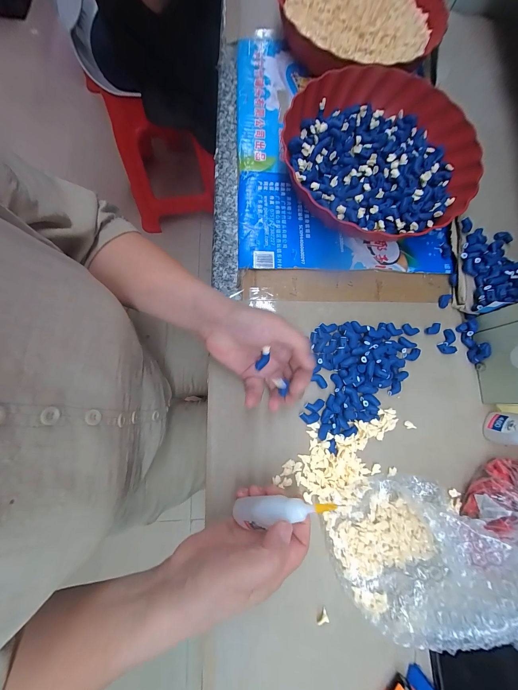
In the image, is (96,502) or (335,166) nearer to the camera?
(96,502)

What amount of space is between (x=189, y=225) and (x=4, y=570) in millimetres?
1250

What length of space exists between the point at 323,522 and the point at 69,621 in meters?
0.224

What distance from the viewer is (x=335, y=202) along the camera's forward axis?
0.316 meters

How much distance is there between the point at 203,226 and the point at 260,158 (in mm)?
903

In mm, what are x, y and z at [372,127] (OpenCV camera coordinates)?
(147, -281, 333)

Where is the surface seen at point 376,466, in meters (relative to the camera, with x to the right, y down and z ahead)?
(0.129, 0.133, 0.283)

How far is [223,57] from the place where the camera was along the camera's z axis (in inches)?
16.91

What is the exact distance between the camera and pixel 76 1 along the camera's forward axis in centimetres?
57.5

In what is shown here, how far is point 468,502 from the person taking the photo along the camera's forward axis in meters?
0.274

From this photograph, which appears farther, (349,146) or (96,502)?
(349,146)

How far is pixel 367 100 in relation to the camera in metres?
0.365

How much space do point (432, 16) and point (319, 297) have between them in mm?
470

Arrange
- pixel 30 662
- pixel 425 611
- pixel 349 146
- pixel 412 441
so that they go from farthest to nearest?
1. pixel 349 146
2. pixel 412 441
3. pixel 425 611
4. pixel 30 662

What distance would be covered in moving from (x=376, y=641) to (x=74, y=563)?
281 millimetres

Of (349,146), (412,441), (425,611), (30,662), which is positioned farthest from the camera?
(349,146)

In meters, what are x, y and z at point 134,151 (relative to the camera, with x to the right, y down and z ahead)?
(-0.421, -0.654, 0.869)

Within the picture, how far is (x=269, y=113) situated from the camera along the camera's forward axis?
38.0cm

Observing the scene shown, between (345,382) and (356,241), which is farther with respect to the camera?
(356,241)

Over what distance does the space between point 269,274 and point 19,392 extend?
0.850 ft

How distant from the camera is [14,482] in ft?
0.507

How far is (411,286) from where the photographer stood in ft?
1.097

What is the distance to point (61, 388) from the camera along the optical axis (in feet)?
0.597
